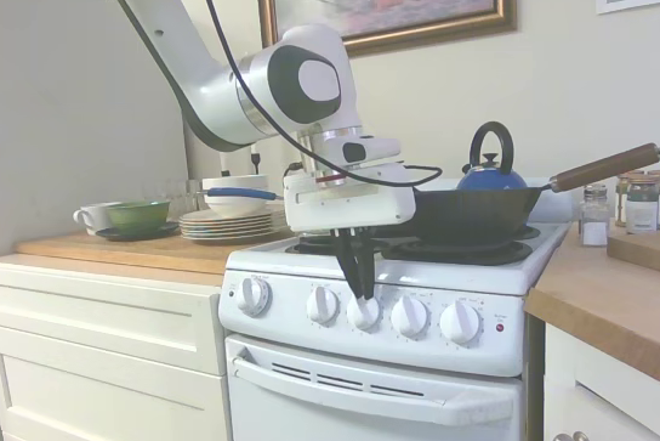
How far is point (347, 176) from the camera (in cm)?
59.5
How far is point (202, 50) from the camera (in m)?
0.554
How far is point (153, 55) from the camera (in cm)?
52.4
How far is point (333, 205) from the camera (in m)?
0.628
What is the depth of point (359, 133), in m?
0.606
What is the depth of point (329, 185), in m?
0.625
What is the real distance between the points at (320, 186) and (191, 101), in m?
0.187
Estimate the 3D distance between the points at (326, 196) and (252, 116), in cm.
15.7
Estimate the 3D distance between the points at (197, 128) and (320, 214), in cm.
18.7
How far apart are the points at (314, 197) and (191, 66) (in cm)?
21.8
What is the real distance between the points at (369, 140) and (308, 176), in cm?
10.7
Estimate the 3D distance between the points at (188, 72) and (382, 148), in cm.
23.5
